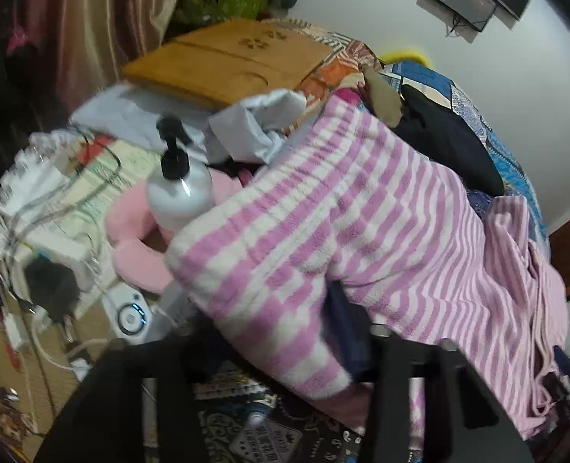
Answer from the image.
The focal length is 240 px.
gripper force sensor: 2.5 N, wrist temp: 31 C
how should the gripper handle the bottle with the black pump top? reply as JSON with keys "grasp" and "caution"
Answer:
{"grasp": "close around the sides of the body and keep it upright", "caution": "don't press down on the pump"}
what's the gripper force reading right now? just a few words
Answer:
2.5 N
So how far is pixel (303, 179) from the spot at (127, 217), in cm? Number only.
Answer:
24.3
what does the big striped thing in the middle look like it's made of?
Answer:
It looks like soft woven fabric.
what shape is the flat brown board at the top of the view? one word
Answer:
rectangular
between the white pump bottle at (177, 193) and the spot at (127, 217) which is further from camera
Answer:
spot at (127, 217)
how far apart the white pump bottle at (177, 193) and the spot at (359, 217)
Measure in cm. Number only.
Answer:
15.9
